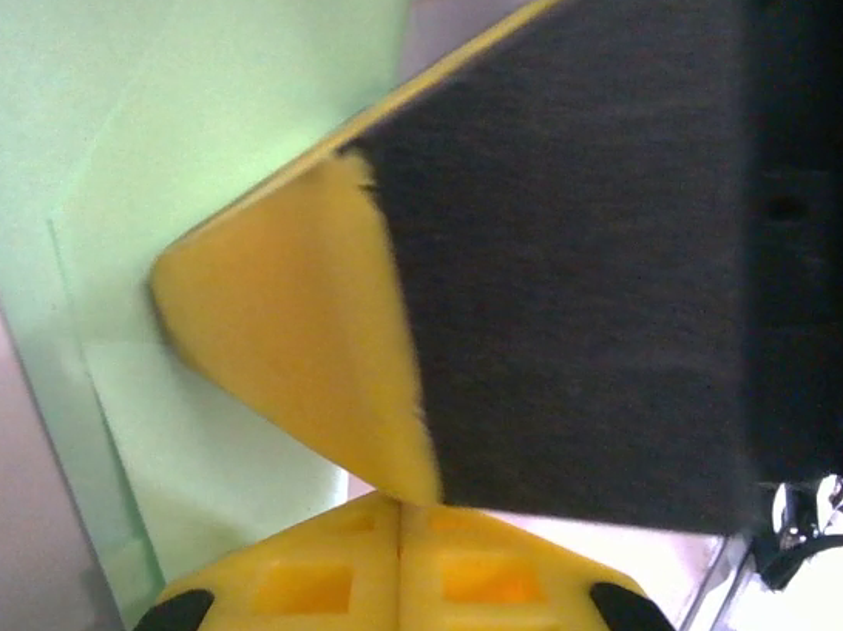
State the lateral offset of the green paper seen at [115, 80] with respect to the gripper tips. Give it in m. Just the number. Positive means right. -0.036
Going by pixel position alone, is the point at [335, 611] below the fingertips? yes
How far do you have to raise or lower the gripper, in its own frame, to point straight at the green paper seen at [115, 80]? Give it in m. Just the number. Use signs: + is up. 0.064
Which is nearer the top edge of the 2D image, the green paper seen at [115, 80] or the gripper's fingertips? the green paper seen at [115, 80]
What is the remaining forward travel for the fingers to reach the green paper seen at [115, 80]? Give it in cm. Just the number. 0.9
